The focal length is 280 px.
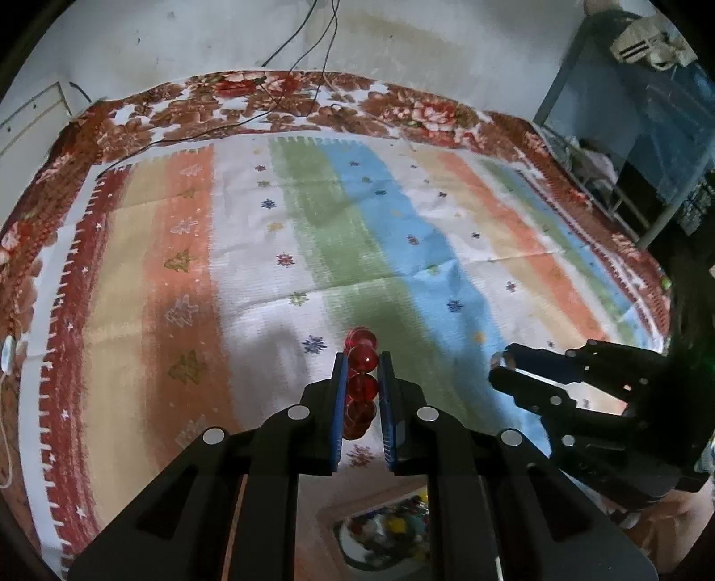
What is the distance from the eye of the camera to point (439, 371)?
29.1cm

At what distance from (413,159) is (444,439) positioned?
0.655 meters

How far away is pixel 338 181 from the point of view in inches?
18.03

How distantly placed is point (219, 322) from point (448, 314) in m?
0.273

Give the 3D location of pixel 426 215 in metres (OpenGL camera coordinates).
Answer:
(0.113, 0.139, -0.458)

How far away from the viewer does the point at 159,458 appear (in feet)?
0.514

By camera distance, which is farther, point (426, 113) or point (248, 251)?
point (426, 113)

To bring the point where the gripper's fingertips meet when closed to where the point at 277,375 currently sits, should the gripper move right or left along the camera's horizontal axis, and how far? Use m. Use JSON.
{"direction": "left", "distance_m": 0.080}

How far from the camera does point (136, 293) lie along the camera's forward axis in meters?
0.242

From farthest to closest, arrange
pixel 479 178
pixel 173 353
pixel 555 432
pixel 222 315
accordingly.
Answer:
1. pixel 479 178
2. pixel 222 315
3. pixel 173 353
4. pixel 555 432

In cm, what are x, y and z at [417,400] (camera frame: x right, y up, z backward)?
(1.8, -3.5, -8.5)

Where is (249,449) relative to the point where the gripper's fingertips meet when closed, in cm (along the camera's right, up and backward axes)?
(-3.1, -0.8, 6.8)

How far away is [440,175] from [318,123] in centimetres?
33.7

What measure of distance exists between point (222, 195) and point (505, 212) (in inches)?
23.38

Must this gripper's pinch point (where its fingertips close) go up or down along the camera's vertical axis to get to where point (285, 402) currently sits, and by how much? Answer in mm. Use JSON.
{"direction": "down", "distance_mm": 62}

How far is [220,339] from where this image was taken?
0.809 feet

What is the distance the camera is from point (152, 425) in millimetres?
173

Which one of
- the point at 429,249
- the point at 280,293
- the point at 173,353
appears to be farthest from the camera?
the point at 429,249

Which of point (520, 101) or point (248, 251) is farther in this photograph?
point (520, 101)

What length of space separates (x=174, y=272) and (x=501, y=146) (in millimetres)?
1144

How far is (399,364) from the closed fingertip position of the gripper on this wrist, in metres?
0.164

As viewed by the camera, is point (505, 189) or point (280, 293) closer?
point (280, 293)

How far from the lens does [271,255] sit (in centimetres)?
32.5

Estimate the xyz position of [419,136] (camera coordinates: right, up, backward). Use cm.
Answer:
(17.8, 48.9, -72.9)

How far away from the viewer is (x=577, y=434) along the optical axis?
0.304 feet

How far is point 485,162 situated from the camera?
0.769 m

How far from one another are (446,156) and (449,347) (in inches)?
23.59
